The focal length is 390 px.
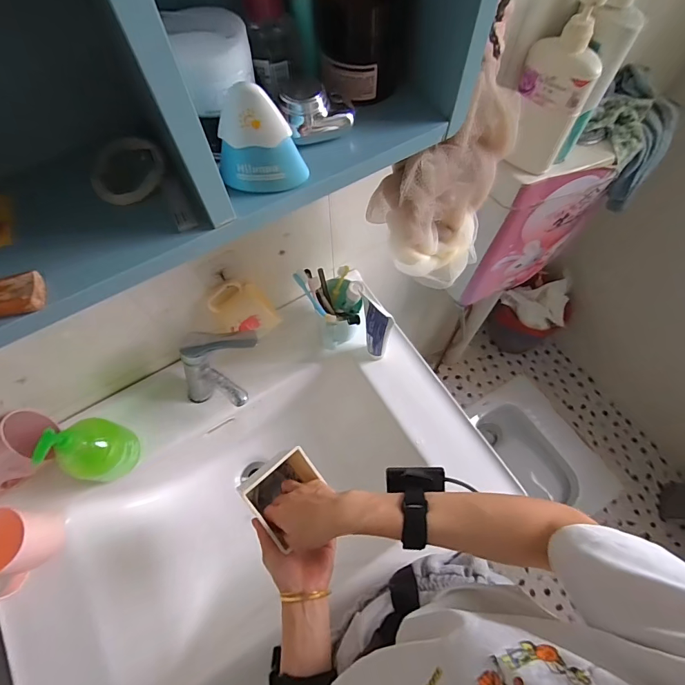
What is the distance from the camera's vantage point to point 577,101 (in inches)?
20.96

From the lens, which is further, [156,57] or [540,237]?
[540,237]

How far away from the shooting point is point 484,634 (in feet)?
0.942

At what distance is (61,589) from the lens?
539mm

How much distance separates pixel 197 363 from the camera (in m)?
0.563

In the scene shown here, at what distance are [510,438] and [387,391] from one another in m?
1.083

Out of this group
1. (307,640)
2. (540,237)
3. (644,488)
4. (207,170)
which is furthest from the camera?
(644,488)

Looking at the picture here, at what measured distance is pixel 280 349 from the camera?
72.3cm

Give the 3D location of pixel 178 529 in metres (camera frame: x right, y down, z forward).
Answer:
(-0.277, 0.316, 0.665)

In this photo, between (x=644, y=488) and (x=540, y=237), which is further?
(x=644, y=488)

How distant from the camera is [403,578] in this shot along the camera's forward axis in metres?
0.478

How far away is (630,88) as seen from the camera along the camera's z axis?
69.5cm

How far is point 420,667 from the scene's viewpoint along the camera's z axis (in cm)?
29.4

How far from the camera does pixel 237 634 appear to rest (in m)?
0.573

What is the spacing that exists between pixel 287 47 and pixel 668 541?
1679 mm

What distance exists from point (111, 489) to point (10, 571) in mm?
158

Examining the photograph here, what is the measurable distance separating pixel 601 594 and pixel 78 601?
2.072 feet

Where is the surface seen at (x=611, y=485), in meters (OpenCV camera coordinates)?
(0.910, 0.485, 1.330)

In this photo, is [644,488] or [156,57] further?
[644,488]

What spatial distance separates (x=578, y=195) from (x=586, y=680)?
0.733 m

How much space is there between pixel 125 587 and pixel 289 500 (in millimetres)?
326

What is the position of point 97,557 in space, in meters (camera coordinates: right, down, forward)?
(-0.363, 0.319, 0.583)

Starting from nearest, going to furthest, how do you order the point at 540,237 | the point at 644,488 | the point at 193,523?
the point at 193,523
the point at 540,237
the point at 644,488
